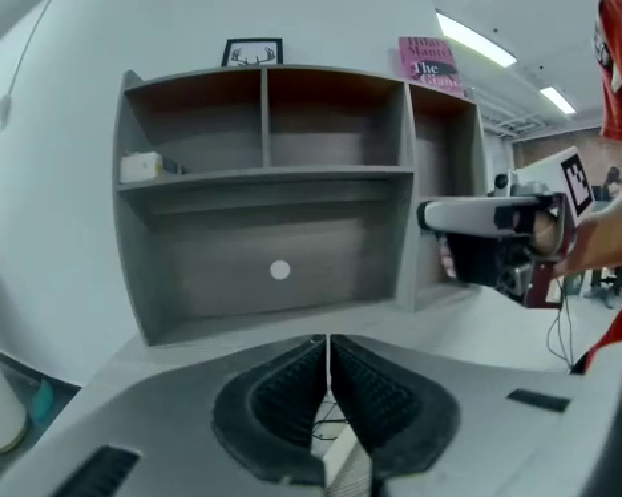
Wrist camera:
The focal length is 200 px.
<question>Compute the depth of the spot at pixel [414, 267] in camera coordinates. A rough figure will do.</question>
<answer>That's 42 cm.</answer>
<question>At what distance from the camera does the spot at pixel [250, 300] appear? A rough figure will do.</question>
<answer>50 cm.</answer>
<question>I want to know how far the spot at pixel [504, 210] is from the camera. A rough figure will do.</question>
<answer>Looks like 11 cm.</answer>
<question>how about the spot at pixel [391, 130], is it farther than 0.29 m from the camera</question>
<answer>yes</answer>
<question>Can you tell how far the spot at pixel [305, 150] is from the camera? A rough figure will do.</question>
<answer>Roughly 46 cm.</answer>
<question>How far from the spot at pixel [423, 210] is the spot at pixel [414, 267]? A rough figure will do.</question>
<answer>approx 32 cm</answer>
